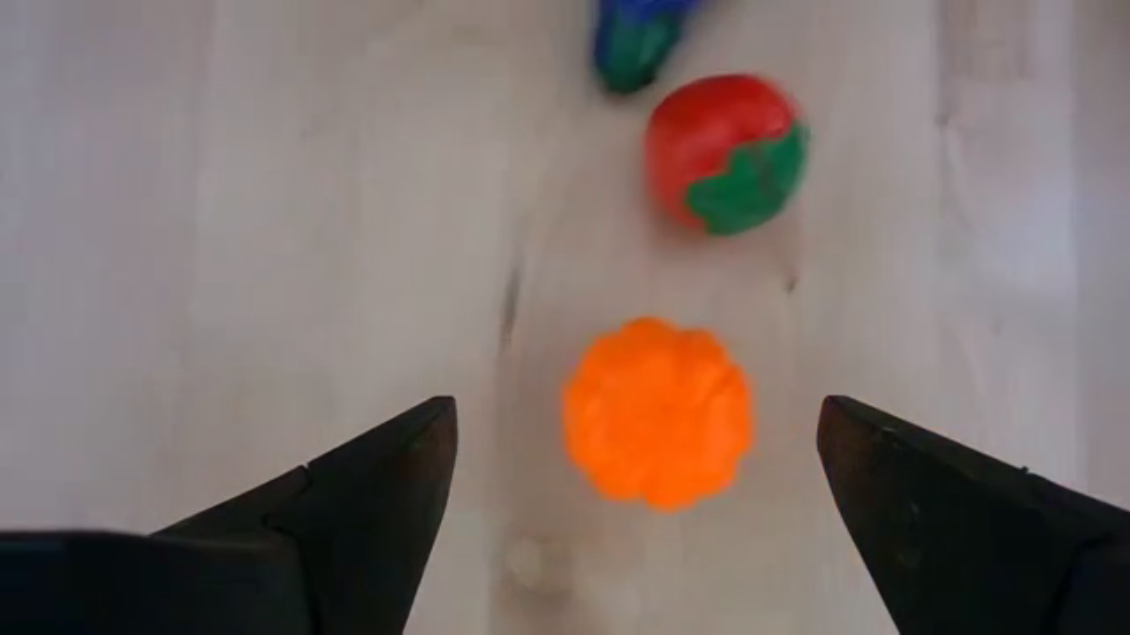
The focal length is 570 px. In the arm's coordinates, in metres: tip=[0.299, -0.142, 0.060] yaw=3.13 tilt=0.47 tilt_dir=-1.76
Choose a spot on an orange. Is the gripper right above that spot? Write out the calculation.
Orange: pixel (657, 411)
Going straight down, the gripper lands at: (599, 415)
Offset right in the picture ≈ 0.013 m
Offset up in the picture ≈ 0.001 m
Picture right, in the arm's axes = (cos(yaw), sin(yaw)) = (cos(3.13), sin(3.13)) = (-1.000, 0.012)
Picture up, in the arm's axes = (-sin(yaw), cos(yaw)) = (-0.012, -1.000)
Move = offset right × picture right + offset up × picture up = 0.013 × (-1.000, 0.012) + 0.001 × (-0.012, -1.000) = (-0.013, -0.001) m
Goal = tip + move = (0.299, -0.142) + (-0.013, -0.001) = (0.286, -0.143) m
Distance to move = √((-0.013)² + (-0.001)²) = 0.013 m
Lined up (within 0.02 m)? 0.013 < 0.02, so yes
